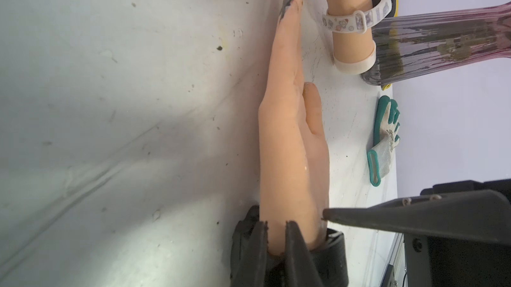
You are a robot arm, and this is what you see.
What is the fingertip distance to the white patterned watch located at (355, 22)? A rough figure will do. 181 millimeters
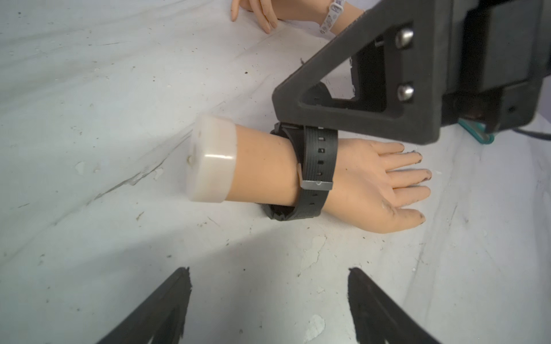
What is the fingertip distance to the black watch located at (314, 141)? A rough figure will do. 73 millimeters
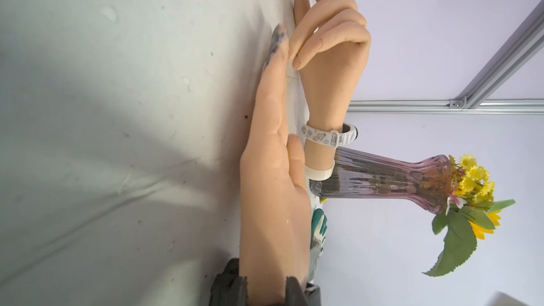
What is the fingertip distance to the vase located at (367, 175)? A rough figure will do. 357 millimeters
